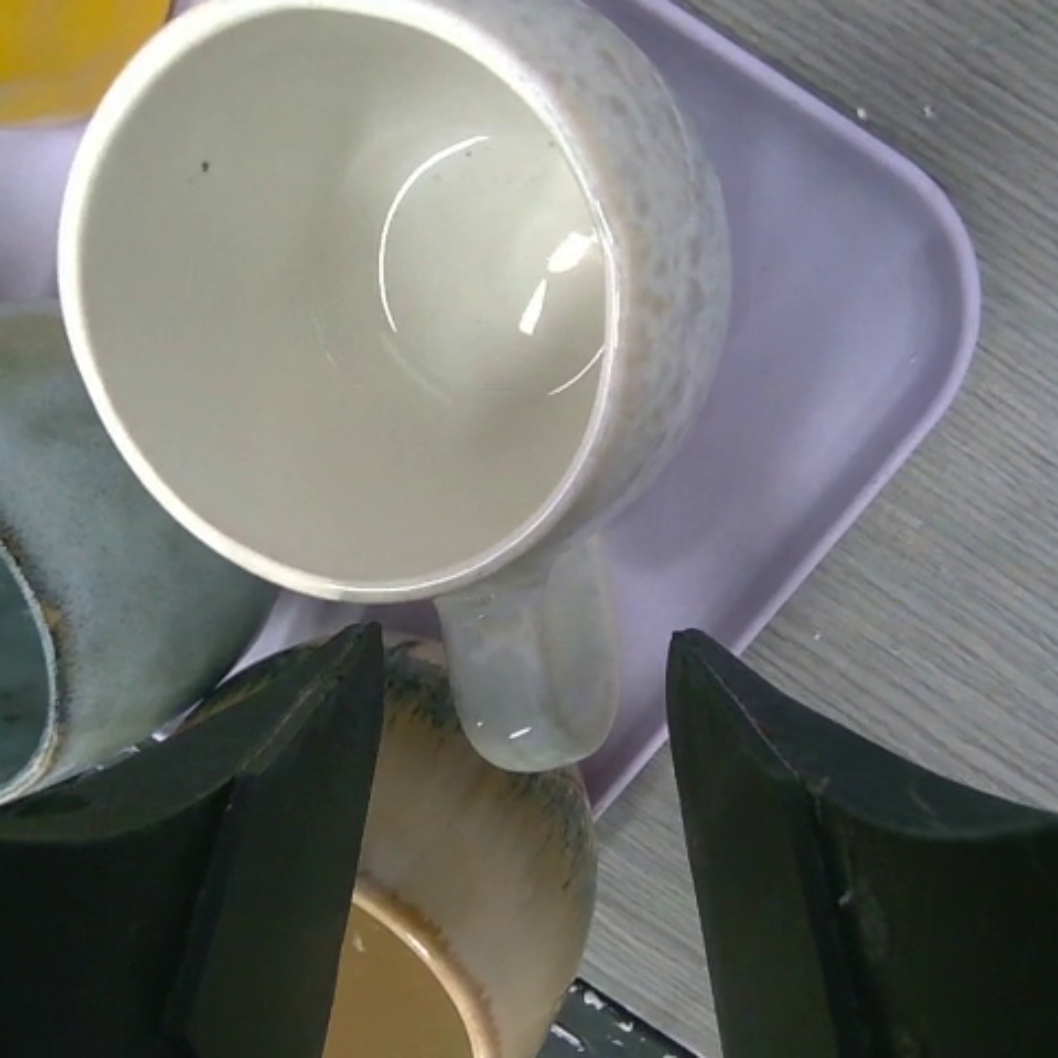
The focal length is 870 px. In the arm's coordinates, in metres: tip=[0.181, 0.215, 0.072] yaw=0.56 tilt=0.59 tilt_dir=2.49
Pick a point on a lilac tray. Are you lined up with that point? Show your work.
Lilac tray: at (847, 358)
Spot straight below the gripper: (522, 642)
Error right in the image ≈ 0.055 m
Error up in the image ≈ 0.042 m
Image right, in the arm's axes = (cos(yaw), sin(yaw)) = (cos(0.56), sin(0.56)) = (0.847, 0.531)
Image up, in the arm's axes = (-sin(yaw), cos(yaw)) = (-0.531, 0.847)
Move = error right · image right + error up · image up = 0.055 · (0.847, 0.531) + 0.042 · (-0.531, 0.847) = (0.024, 0.065) m
Goal = tip + move = (0.181, 0.215) + (0.024, 0.065) = (0.205, 0.280) m
Distance to move = √(0.024² + 0.065²) = 0.069 m
Lined up (within 0.02 m)? 0.069 ≥ 0.02, so no
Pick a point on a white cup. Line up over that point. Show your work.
White cup: at (393, 258)
Spot straight below the gripper: (522, 642)
Error right in the image ≈ -0.043 m
Error up in the image ≈ 0.062 m
Image right, in the arm's axes = (cos(yaw), sin(yaw)) = (cos(0.56), sin(0.56)) = (0.847, 0.531)
Image up, in the arm's axes = (-sin(yaw), cos(yaw)) = (-0.531, 0.847)
Move = error right · image right + error up · image up = -0.043 · (0.847, 0.531) + 0.062 · (-0.531, 0.847) = (-0.069, 0.030) m
Goal = tip + move = (0.181, 0.215) + (-0.069, 0.030) = (0.112, 0.245) m
Distance to move = √((-0.069)² + 0.030²) = 0.075 m
Lined up before moving (within 0.02 m)? 0.075 ≥ 0.02, so no
